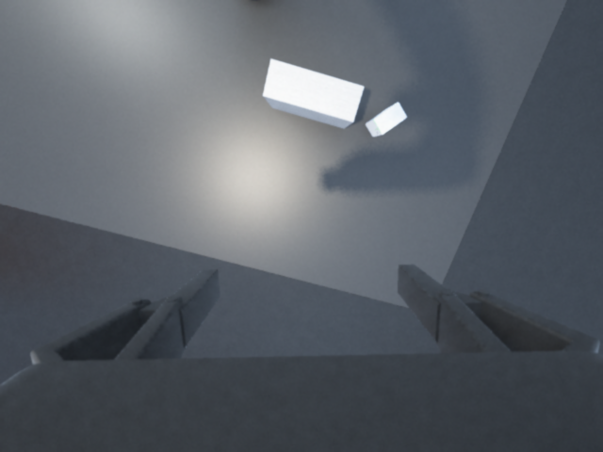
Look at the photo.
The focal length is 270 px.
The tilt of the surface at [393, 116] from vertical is 90°.
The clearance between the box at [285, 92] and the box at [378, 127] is 3.2 cm.
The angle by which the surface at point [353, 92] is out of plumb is 90°.
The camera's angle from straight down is 15°.
